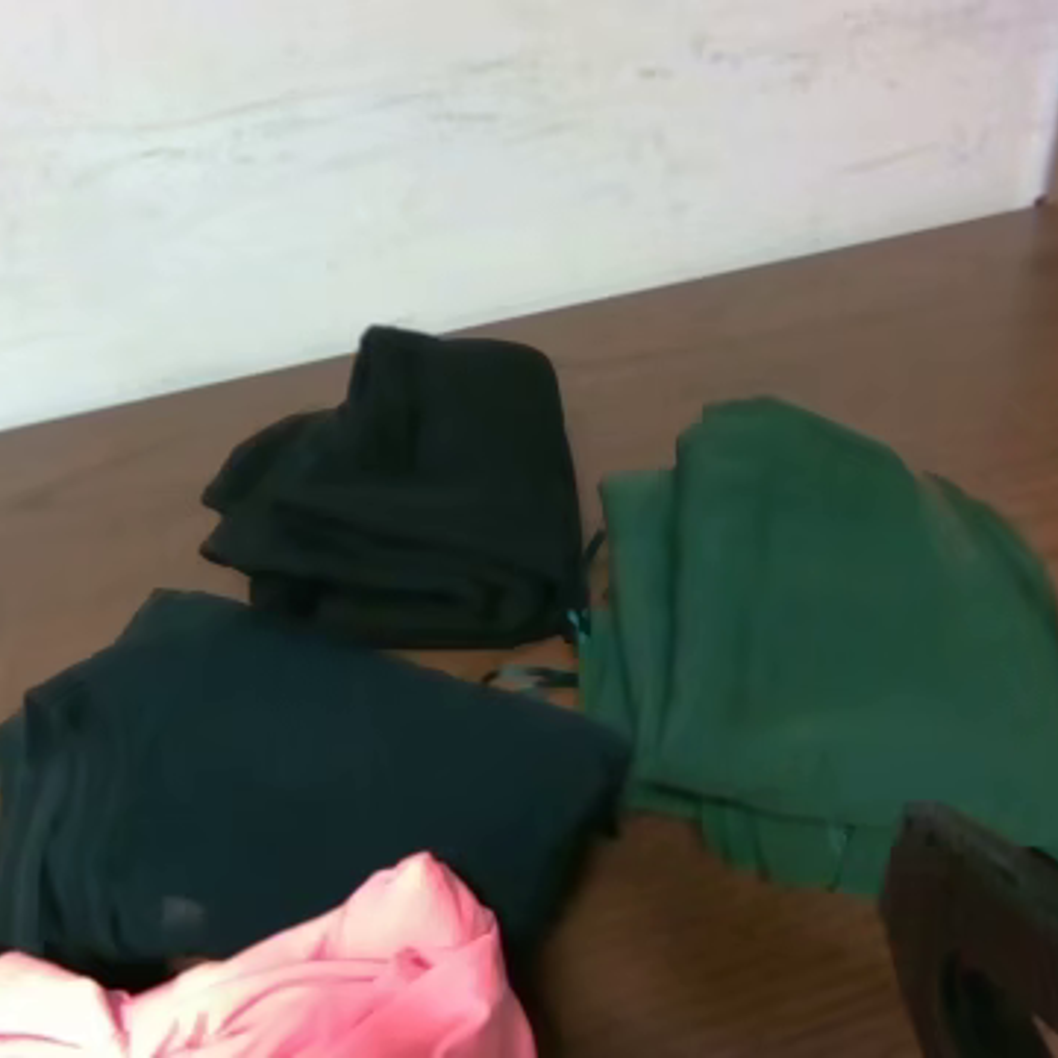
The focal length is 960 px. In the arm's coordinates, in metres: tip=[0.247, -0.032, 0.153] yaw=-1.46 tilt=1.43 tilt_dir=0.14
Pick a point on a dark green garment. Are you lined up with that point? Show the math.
Dark green garment: at (827, 671)
Spot straight below the gripper: below the picture
Error right in the picture ≈ 0.092 m
Error up in the picture ≈ 0.140 m
Picture right, in the arm's axes = (cos(yaw), sin(yaw)) = (cos(-1.46), sin(-1.46)) = (0.111, -0.994)
Picture up, in the arm's axes = (-sin(yaw), cos(yaw)) = (0.994, 0.111)
Move = error right * picture right + error up * picture up = 0.092 * (0.111, -0.994) + 0.140 * (0.994, 0.111) = (0.149, -0.076) m
Target = tip + move = (0.247, -0.032) + (0.149, -0.076) = (0.396, -0.108) m
Distance to move = sqrt(0.149^2 + (-0.076)^2) = 0.167 m
Lined up (within 0.02 m)? 0.167 >= 0.02, so no
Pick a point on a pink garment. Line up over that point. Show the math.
Pink garment: at (371, 983)
Spot straight below the gripper: below the picture
Error right in the picture ≈ -0.032 m
Error up in the picture ≈ 0.059 m
Picture right, in the arm's axes = (cos(yaw), sin(yaw)) = (cos(-1.46), sin(-1.46)) = (0.111, -0.994)
Picture up, in the arm's axes = (-sin(yaw), cos(yaw)) = (0.994, 0.111)
Move = error right * picture right + error up * picture up = -0.032 * (0.111, -0.994) + 0.059 * (0.994, 0.111) = (0.055, 0.038) m
Target = tip + move = (0.247, -0.032) + (0.055, 0.038) = (0.302, 0.006) m
Distance to move = sqrt(0.055^2 + 0.038^2) = 0.067 m
Lined up to begin with (within 0.02 m)? 0.067 >= 0.02, so no
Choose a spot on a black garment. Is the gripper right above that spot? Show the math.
Black garment: at (398, 530)
Spot straight below the gripper: below the picture
Error right in the picture ≈ -0.028 m
Error up in the picture ≈ 0.226 m
Picture right, in the arm's axes = (cos(yaw), sin(yaw)) = (cos(-1.46), sin(-1.46)) = (0.111, -0.994)
Picture up, in the arm's axes = (-sin(yaw), cos(yaw)) = (0.994, 0.111)
Move = error right * picture right + error up * picture up = -0.028 * (0.111, -0.994) + 0.226 * (0.994, 0.111) = (0.222, 0.053) m
Target = tip + move = (0.247, -0.032) + (0.222, 0.053) = (0.469, 0.021) m
Distance to move = sqrt(0.222^2 + 0.053^2) = 0.228 m
Lined up (within 0.02 m)? 0.228 >= 0.02, so no
